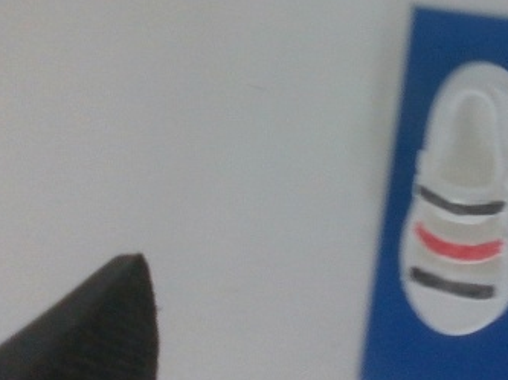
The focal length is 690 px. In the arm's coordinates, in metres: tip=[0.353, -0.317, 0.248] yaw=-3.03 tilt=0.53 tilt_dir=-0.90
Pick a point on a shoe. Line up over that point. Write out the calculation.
Shoe: at (466, 203)
Going straight down, the gripper lands at: (501, 211)
Gap right in the image ≈ -0.015 m
Gap up in the image ≈ 0.005 m
Image right, in the arm's axes = (cos(yaw), sin(yaw)) = (cos(-3.03), sin(-3.03)) = (-0.994, -0.111)
Image up, in the arm's axes = (-sin(yaw), cos(yaw)) = (0.111, -0.994)
Move = gap right × image right + gap up × image up = -0.015 × (-0.994, -0.111) + 0.005 × (0.111, -0.994) = (0.015, -0.003) m
New position = tip + move = (0.353, -0.317) + (0.015, -0.003) = (0.368, -0.320) m
Distance to move = √(0.015² + (-0.003)²) = 0.015 m
Lined up already (within 0.02 m)? 0.015 < 0.02, so yes
